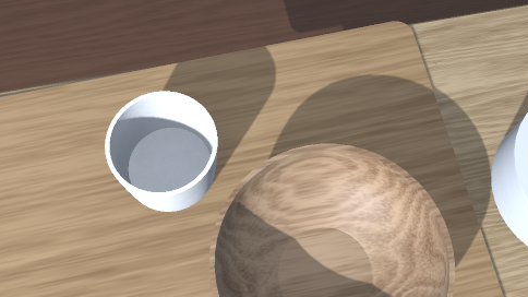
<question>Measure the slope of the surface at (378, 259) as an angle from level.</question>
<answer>28 degrees</answer>
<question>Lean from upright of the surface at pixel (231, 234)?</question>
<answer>30 degrees</answer>
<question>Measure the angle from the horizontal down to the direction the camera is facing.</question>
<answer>71 degrees</answer>
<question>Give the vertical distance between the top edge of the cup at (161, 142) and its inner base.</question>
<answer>1.8in</answer>
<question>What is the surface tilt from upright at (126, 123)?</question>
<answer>4 degrees</answer>
